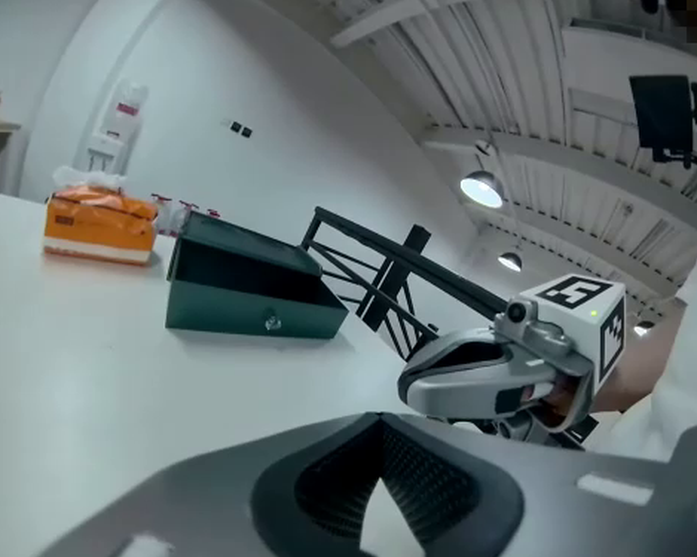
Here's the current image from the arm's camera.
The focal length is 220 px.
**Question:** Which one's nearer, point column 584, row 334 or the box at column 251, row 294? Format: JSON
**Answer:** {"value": "point column 584, row 334"}

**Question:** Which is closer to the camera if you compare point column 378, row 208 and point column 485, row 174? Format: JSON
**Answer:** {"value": "point column 485, row 174"}

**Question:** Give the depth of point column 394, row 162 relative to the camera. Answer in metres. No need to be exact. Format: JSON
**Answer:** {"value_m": 3.2}

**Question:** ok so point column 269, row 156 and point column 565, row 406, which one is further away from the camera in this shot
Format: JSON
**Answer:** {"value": "point column 269, row 156"}

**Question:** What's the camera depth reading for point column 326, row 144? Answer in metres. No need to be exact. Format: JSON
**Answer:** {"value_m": 2.6}

